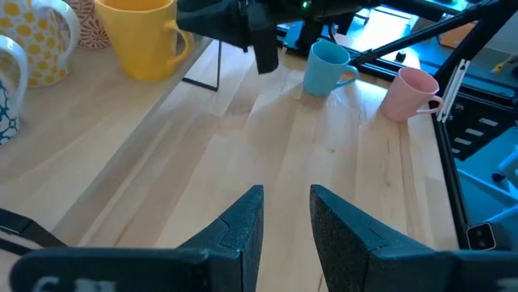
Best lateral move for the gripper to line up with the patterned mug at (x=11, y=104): left.
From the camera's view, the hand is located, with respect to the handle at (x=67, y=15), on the right.
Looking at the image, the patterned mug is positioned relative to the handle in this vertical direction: down.
